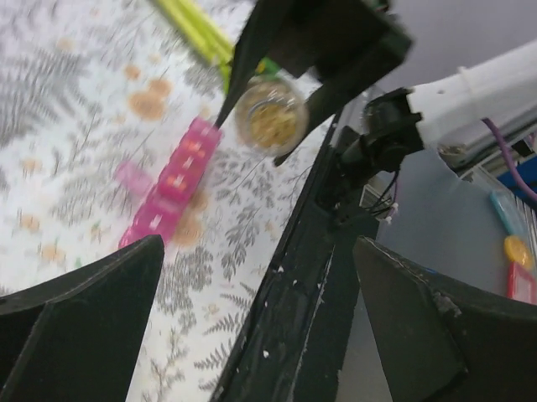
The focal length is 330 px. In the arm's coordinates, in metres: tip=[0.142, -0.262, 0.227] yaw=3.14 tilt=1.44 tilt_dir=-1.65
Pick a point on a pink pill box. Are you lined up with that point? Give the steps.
Pink pill box: pixel (159, 213)
Where the gripper would land, going straight down: (153, 324)
Gap right in the picture ~ -0.016 m
Gap up in the picture ~ 0.103 m
Picture right, in the arm's axes = (cos(yaw), sin(yaw)) = (cos(3.14), sin(3.14)) = (-1.000, 0.002)
Picture up, in the arm's axes = (-sin(yaw), cos(yaw)) = (-0.002, -1.000)
Move = gap right * picture right + gap up * picture up = -0.016 * (-1.000, 0.002) + 0.103 * (-0.002, -1.000) = (0.016, -0.103) m
Target = tip + move = (0.142, -0.262) + (0.016, -0.103) = (0.158, -0.365) m
Length of the move = sqrt(0.016**2 + (-0.103)**2) = 0.104 m
Lined up (within 0.02 m)? 0.104 >= 0.02, so no
